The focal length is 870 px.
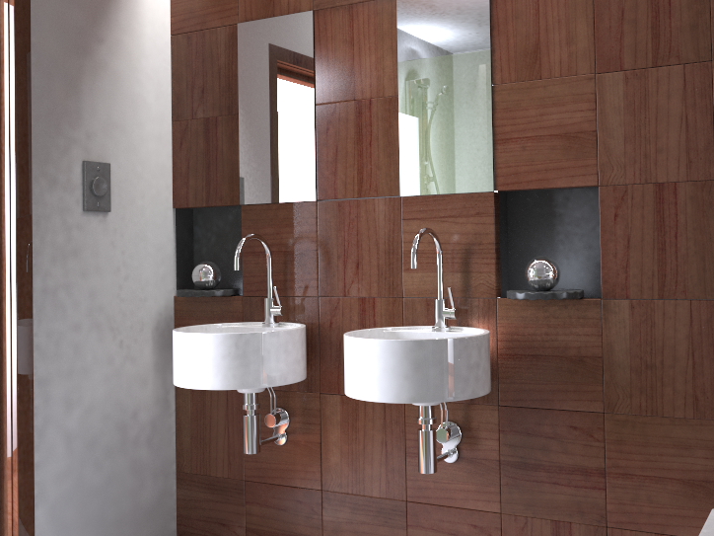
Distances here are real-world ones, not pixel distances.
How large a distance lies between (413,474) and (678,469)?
81 cm

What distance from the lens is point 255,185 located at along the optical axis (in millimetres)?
3031

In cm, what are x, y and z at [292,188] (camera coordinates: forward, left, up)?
(295, 22, 27)

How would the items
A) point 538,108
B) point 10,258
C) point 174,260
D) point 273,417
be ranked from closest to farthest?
point 538,108 → point 10,258 → point 273,417 → point 174,260

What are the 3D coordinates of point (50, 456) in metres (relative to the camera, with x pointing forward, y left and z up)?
(2.78, 0.94, -0.58)

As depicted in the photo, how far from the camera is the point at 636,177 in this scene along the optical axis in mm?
2363

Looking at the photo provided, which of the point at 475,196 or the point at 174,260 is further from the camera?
the point at 174,260

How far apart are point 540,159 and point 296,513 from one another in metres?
1.43

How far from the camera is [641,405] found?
2.38 m

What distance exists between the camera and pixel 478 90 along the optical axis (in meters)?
2.59

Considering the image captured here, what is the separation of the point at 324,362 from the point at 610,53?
1327mm

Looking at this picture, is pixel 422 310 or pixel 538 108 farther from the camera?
pixel 422 310

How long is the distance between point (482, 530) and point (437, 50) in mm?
1458

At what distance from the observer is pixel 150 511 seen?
314cm

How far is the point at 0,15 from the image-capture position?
2684mm

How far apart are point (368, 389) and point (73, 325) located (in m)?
1.07

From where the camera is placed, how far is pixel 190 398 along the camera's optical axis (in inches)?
126

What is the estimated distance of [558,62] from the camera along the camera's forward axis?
247 centimetres

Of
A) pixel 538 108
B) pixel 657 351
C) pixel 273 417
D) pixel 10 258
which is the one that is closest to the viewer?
pixel 657 351

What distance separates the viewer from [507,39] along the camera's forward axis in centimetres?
255

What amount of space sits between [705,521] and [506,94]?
51.5 inches

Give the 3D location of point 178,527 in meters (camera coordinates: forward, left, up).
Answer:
(3.25, 0.64, -0.93)

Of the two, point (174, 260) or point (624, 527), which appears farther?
point (174, 260)
